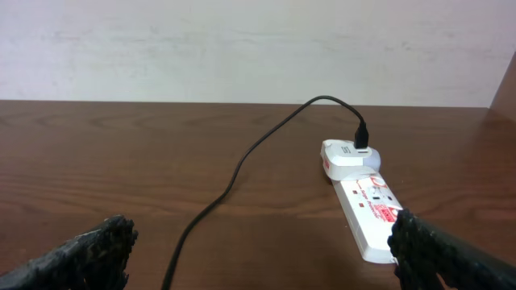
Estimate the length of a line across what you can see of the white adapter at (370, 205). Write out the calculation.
True size ≈ 15.6 cm
Edges: (342, 140), (394, 260)
Size in the image = √((394 − 342)² + (260 − 140)²) = 131 px
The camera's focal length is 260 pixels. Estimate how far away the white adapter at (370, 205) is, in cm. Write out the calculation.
Distance from the camera = focal length × true size / size in the image = 260 × 15.6 / 131 = 31.0 cm
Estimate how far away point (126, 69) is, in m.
0.580
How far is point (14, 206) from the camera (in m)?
0.335
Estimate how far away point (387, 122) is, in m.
0.539
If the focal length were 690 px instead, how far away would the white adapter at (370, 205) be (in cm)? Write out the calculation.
Distance from the camera = focal length × true size / size in the image = 690 × 15.6 / 131 = 82.2 cm
